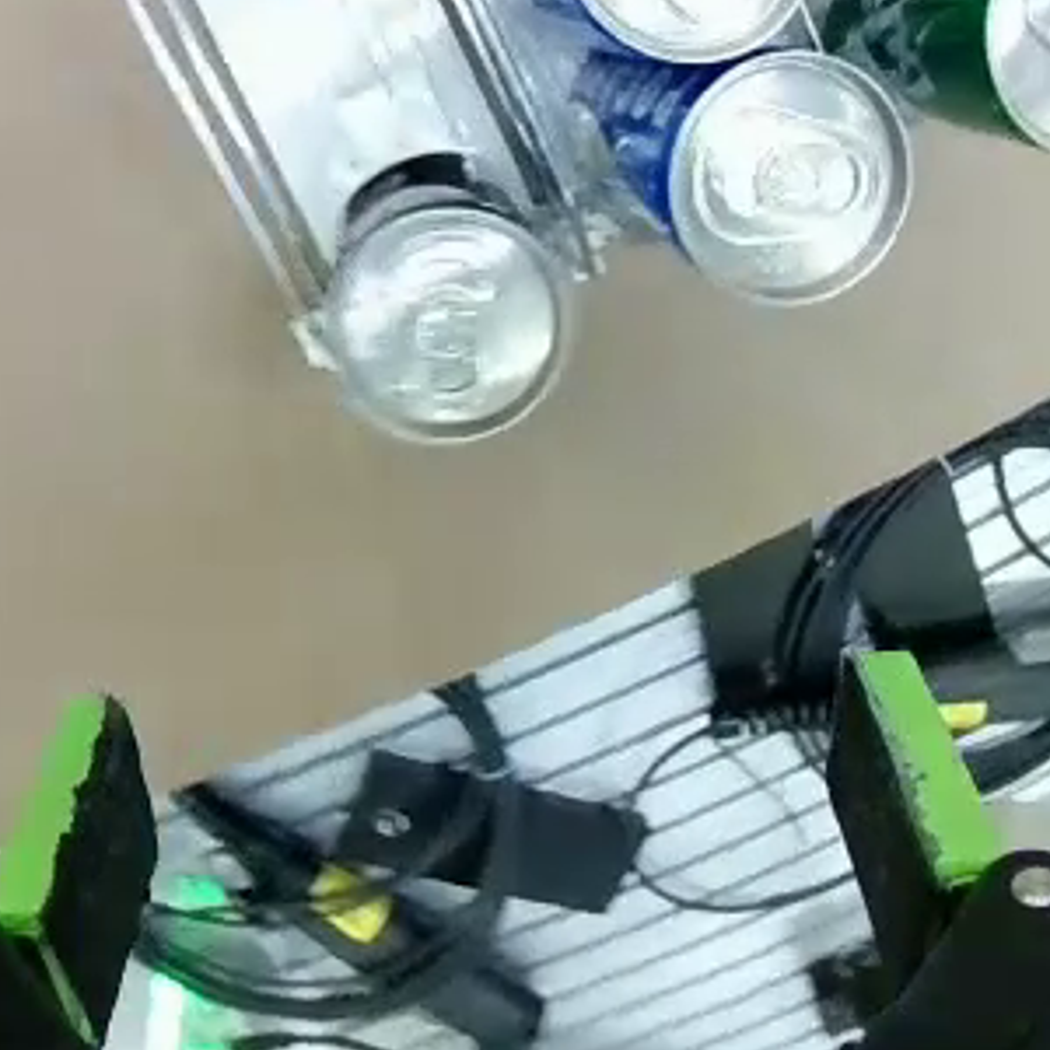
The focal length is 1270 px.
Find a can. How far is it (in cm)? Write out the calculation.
Location: (768, 166)
Edges: (742, 65), (746, 296)
Apparent size = sqrt((746 - 742)^2 + (296 - 65)^2) = 231 px
Physical size ≈ 4.6 cm
Depth = focal length * physical size / apparent size = 1270 * 4.6 / 231 = 25.3 cm
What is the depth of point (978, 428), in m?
0.41
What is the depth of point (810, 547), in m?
0.57
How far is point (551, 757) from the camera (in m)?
0.61
